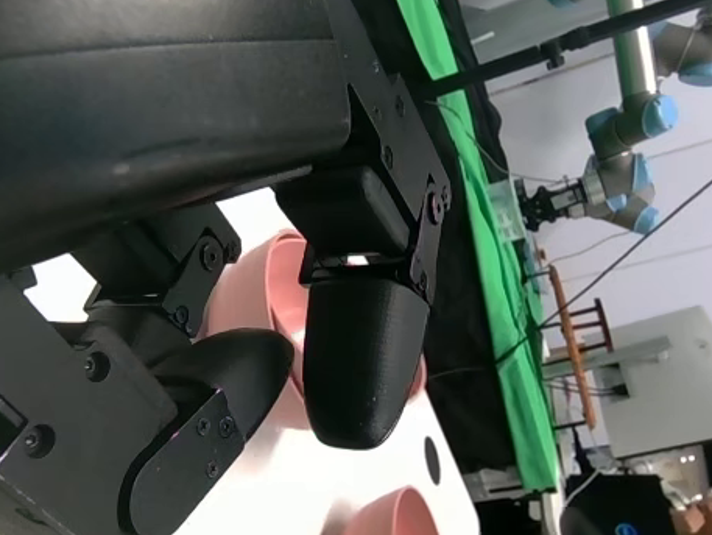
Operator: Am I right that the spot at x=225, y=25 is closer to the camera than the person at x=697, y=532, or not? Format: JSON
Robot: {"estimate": true}
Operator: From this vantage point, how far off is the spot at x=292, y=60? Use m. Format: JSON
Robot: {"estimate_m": 0.090}
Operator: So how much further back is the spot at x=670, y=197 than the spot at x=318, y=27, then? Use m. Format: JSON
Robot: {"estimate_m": 2.155}
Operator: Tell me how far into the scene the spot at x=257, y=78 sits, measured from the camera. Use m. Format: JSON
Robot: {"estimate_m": 0.084}
